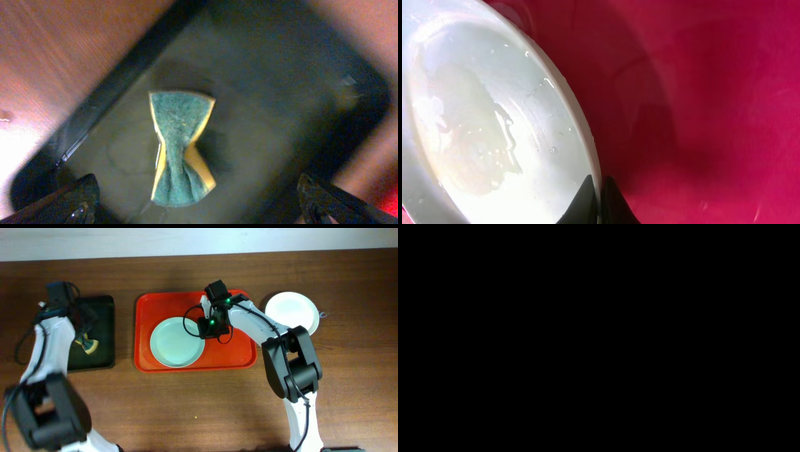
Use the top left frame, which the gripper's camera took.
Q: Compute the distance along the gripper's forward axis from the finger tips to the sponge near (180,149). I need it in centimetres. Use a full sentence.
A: Moving straight along its axis, the tool tip reaches the level of the sponge near (180,149) after 6.0 cm.
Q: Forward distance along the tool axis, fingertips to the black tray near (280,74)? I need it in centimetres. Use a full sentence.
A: In the pointing direction, the distance still to close between the jaws and the black tray near (280,74) is 12.0 cm.
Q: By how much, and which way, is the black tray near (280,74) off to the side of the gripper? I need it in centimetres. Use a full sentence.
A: The lateral move that lines the hand up with the black tray near (280,74) is 7.8 cm right.
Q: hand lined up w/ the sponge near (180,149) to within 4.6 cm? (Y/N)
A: Y.
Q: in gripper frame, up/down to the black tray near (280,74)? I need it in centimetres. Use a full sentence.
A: Seen from the wrist camera, the black tray near (280,74) sits off the gripper axis vertically, at 2.0 cm up.
